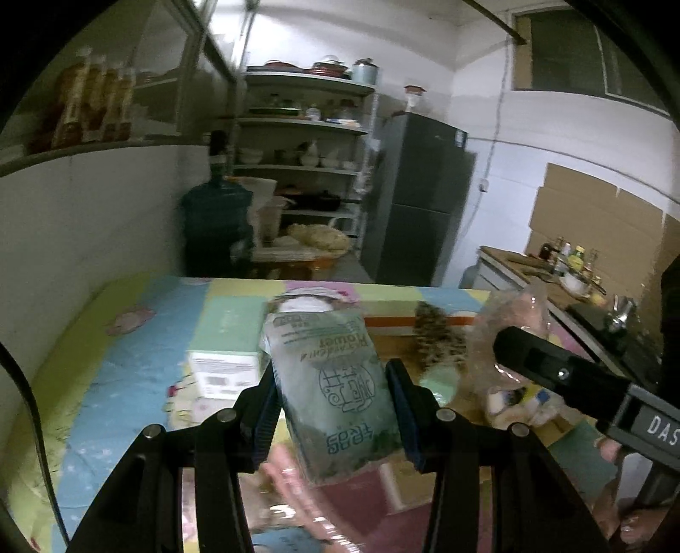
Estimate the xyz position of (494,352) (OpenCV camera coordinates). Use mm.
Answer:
(73, 26, 104)

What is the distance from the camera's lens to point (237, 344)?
207mm

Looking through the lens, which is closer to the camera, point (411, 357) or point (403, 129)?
point (411, 357)

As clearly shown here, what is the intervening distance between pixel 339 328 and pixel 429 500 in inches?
6.13

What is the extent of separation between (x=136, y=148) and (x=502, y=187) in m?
2.11

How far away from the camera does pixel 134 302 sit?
0.33m

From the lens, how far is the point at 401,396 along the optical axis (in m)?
0.09

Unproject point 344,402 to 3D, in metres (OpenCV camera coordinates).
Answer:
(0.003, 0.039, 0.091)

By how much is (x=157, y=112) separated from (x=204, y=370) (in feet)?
3.15

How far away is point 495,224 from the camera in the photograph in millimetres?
1669

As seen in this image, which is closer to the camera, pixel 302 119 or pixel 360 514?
pixel 360 514

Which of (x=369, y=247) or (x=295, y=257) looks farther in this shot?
(x=369, y=247)

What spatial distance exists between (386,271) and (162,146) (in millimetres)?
1832

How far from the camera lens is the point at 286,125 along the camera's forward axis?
1.65 m

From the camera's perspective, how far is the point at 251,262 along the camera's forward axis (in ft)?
3.20

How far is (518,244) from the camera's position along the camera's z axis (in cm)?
146.8

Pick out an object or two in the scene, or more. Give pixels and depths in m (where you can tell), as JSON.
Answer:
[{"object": "water jug", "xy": [216, 225]}, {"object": "soft green tissue pack", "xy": [335, 383], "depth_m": 0.095}, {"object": "dark fridge", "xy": [420, 199], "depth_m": 1.841}, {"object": "counter", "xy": [504, 258], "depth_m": 1.085}, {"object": "colourful patchwork cloth", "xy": [127, 340], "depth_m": 0.262}]

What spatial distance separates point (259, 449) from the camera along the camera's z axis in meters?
0.07
